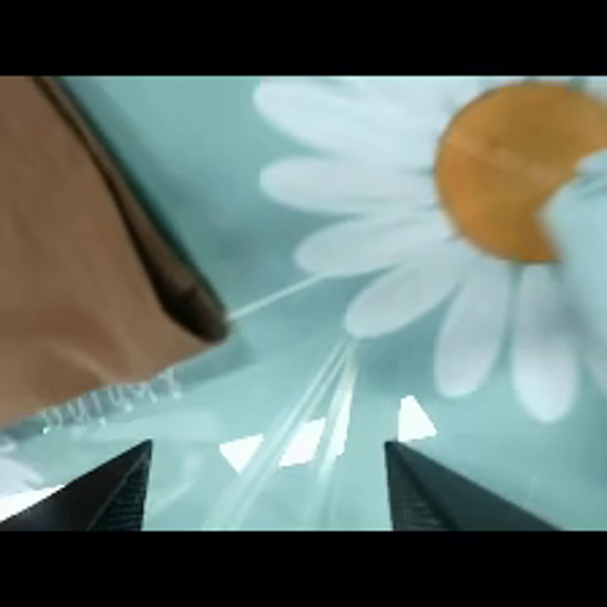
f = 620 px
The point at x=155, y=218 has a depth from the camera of 19.3 cm.
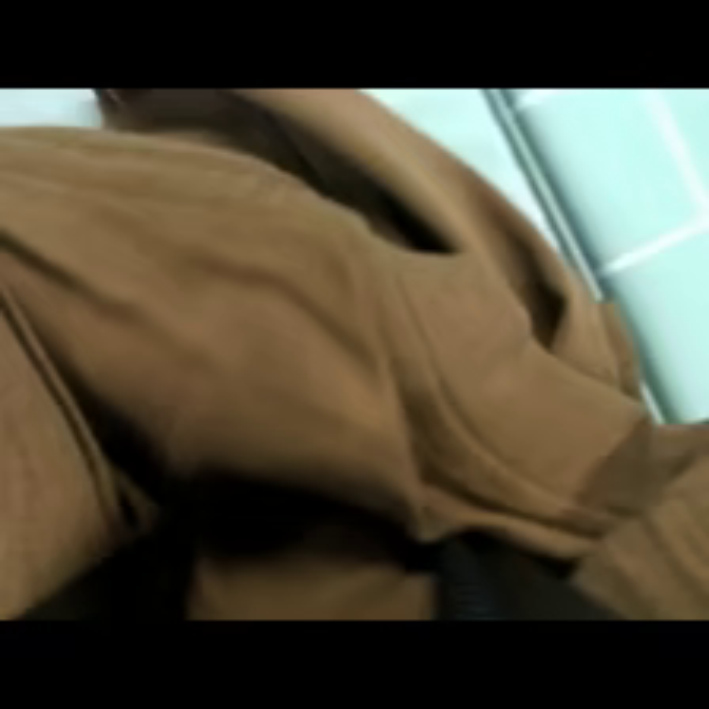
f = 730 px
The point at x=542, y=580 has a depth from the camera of 14.9 cm.
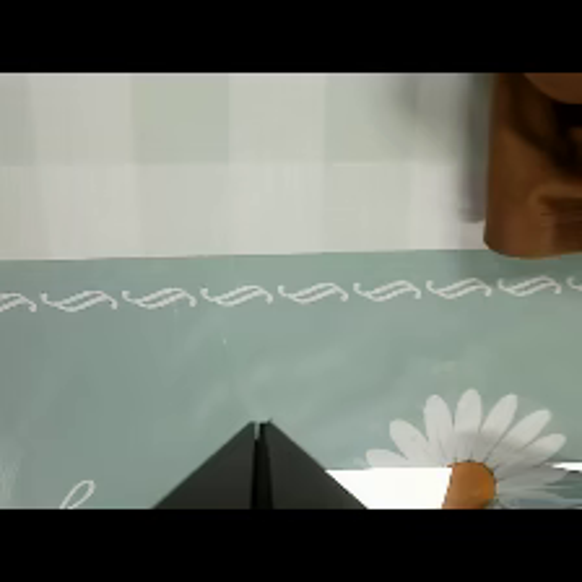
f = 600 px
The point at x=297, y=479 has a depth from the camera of 14.7 cm.
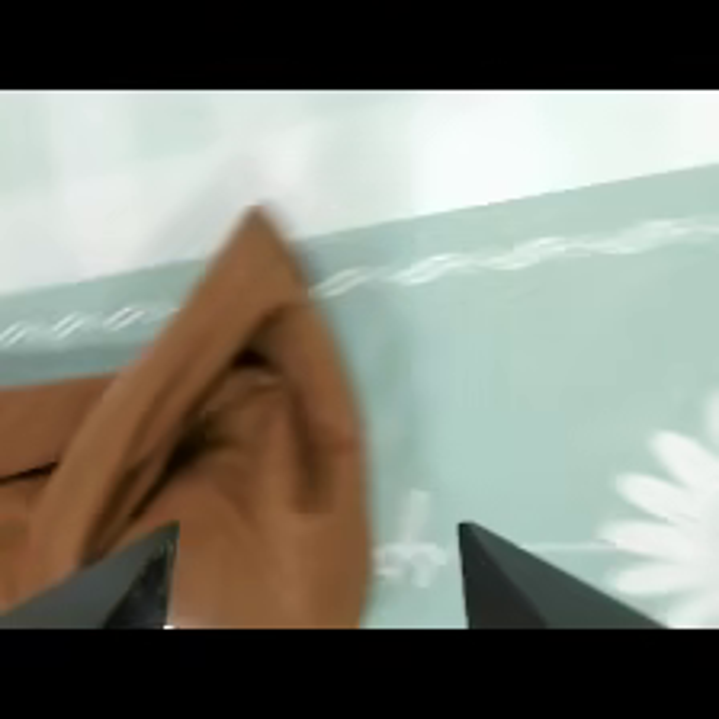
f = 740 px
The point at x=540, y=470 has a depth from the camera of 29.1 cm.
